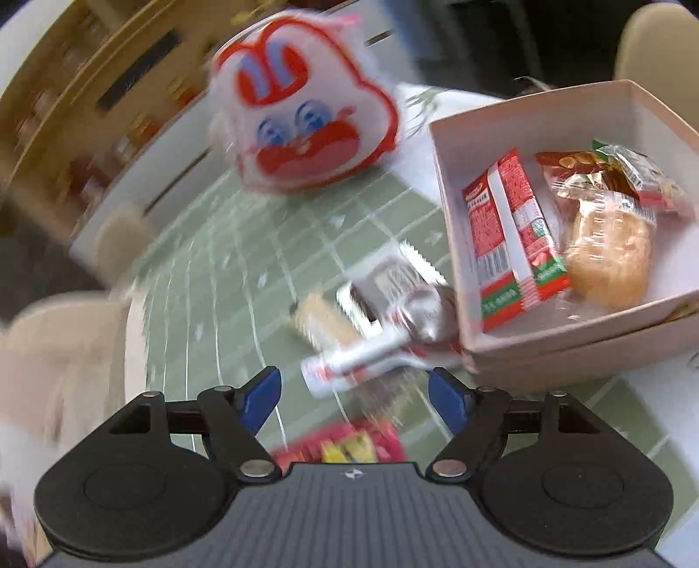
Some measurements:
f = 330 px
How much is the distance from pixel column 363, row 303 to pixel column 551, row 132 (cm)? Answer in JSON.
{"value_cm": 20.7}
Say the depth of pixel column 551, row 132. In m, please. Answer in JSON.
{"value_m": 0.203}
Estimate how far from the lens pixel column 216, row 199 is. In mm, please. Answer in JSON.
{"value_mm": 528}
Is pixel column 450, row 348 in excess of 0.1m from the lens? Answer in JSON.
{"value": true}
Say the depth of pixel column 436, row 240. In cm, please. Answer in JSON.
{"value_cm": 25.1}
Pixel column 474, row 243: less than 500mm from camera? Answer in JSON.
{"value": true}
